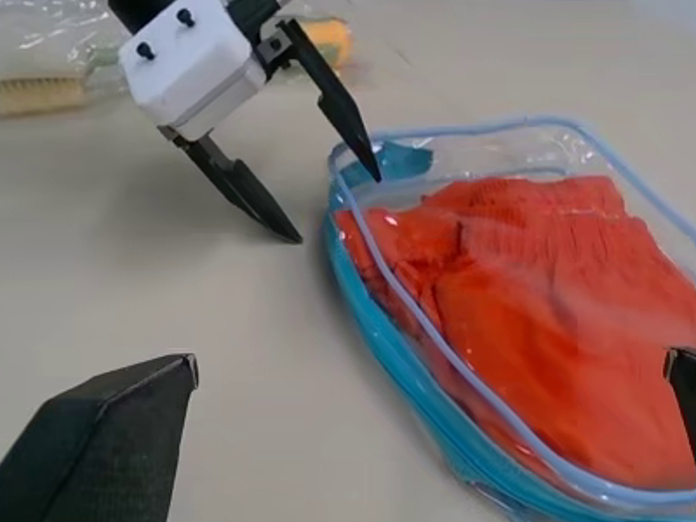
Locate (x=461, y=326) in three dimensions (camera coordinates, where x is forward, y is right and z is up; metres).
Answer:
(0.284, 0.048, -0.027)

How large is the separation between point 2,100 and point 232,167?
0.181 metres

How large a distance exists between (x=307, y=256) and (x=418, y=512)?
0.519ft

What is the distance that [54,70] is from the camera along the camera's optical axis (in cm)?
43.5

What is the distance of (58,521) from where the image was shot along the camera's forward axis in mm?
61

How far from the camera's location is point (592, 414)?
0.251 m

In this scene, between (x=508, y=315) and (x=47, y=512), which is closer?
(x=47, y=512)

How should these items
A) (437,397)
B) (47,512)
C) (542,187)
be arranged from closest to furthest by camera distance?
(47,512), (437,397), (542,187)

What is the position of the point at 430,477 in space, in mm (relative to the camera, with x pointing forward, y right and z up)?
(252, 31, -82)

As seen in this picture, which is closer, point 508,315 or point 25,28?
point 508,315

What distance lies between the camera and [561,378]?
264mm

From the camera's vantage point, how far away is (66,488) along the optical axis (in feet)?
0.209

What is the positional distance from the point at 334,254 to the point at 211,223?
0.289 ft

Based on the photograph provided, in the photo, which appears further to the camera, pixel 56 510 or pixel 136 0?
pixel 136 0

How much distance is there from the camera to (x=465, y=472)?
24.9 centimetres

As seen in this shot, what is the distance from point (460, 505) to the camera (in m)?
0.243

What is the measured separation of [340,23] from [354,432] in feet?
1.143

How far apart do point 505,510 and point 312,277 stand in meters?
0.155

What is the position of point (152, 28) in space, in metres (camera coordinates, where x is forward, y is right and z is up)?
(0.295, -0.079, 0.094)

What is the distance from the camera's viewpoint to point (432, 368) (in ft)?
0.890

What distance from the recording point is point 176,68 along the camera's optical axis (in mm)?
283

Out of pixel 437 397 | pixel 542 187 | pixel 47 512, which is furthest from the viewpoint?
pixel 542 187

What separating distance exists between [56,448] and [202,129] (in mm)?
253
